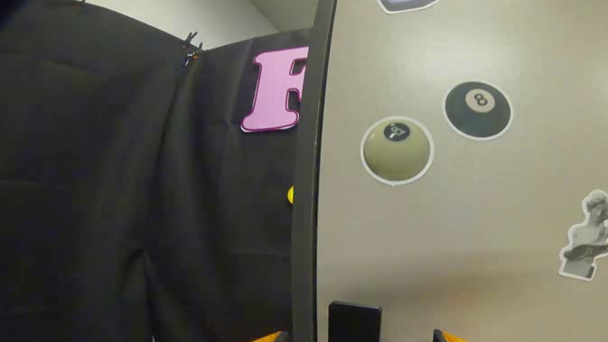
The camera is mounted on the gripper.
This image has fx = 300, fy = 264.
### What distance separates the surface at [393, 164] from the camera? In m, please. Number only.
0.17

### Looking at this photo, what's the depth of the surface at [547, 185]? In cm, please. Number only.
13

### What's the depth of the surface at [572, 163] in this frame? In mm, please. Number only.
124

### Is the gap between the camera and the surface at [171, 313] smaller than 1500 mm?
yes

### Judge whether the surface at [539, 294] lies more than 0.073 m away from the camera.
yes

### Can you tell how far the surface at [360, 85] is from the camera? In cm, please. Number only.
19

